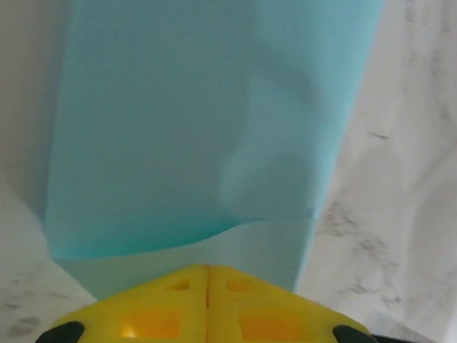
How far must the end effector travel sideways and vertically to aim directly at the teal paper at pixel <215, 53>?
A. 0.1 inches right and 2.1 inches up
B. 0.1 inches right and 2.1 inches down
A.

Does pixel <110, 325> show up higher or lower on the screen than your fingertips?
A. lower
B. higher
A.

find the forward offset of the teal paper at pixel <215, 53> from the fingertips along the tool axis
0.9 inches

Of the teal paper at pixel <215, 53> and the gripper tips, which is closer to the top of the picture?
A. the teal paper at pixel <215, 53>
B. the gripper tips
A.

